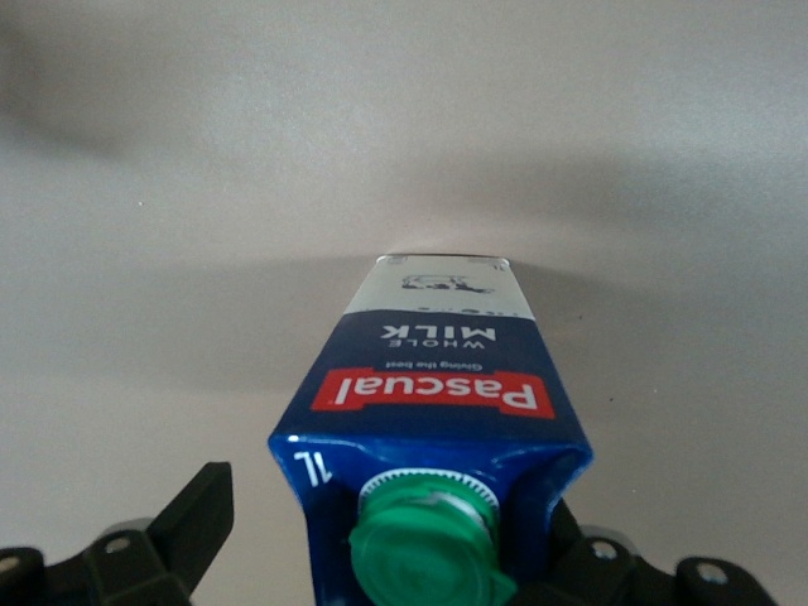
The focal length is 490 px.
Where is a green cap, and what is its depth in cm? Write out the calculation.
Location: (424, 539)
Edges: (350, 539), (498, 539)
Size in pixels = 498 - 350 = 148 px
Real size ~ 3.2 cm
Distance from the camera = focal length * real size / size in pixels = 490 * 3.2 / 148 = 10.6 cm
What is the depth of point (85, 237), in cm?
29.2
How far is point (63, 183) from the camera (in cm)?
28.2
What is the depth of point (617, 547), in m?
0.104
